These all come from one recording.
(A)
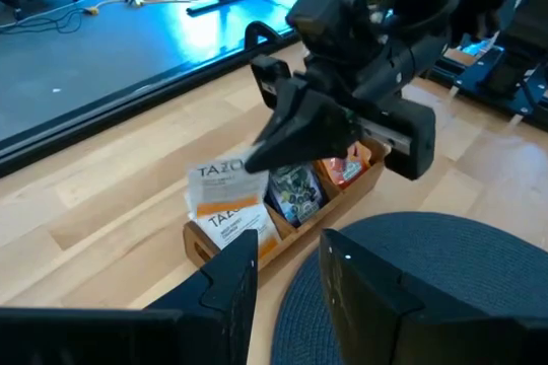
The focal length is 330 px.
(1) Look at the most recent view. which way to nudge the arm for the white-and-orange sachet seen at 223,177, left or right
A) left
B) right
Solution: A
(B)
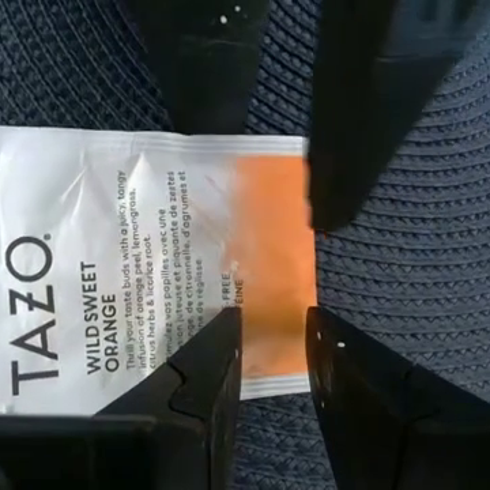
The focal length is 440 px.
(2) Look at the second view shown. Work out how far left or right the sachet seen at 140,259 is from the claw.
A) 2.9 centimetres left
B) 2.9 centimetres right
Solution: A
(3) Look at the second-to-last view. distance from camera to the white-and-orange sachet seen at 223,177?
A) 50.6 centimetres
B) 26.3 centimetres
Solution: B
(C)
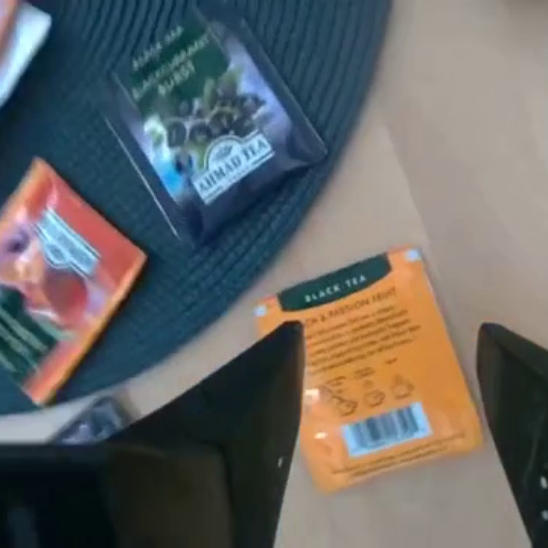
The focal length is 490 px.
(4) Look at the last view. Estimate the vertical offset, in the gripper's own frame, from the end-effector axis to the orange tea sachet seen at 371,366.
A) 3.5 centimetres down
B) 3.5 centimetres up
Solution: A
